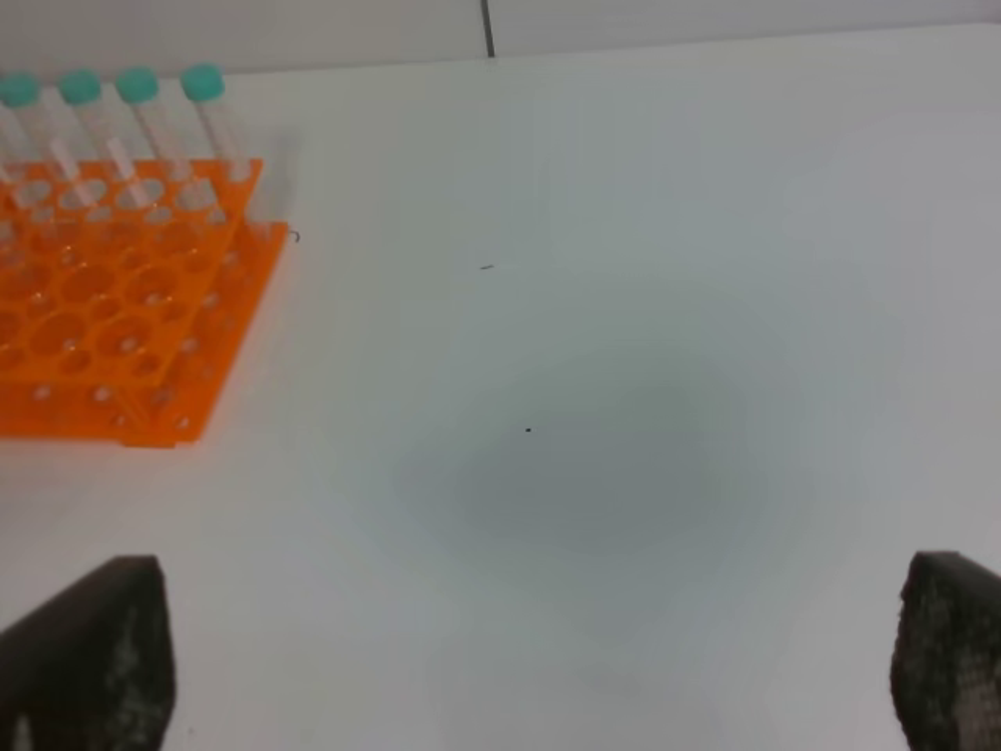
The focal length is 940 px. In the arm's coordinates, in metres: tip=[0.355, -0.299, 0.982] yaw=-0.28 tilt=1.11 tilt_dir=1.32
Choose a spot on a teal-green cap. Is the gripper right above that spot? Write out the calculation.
Teal-green cap: pixel (204, 85)
Where the gripper would land: below the image
Offset right in the image ≈ -0.165 m
Offset up in the image ≈ 0.385 m
Image right, in the arm's axes = (cos(yaw), sin(yaw)) = (cos(-0.28), sin(-0.28)) = (0.961, -0.276)
Image up, in the arm's axes = (-sin(yaw), cos(yaw)) = (0.276, 0.961)
Move = offset right * image right + offset up * image up = -0.165 * (0.961, -0.276) + 0.385 * (0.276, 0.961) = (-0.052, 0.416) m
New position = tip + move = (0.355, -0.299) + (-0.052, 0.416) = (0.303, 0.117) m
Length of the move = sqrt((-0.052)^2 + 0.416^2) = 0.419 m
Lined up (within 0.02 m)? 0.419 >= 0.02, so no
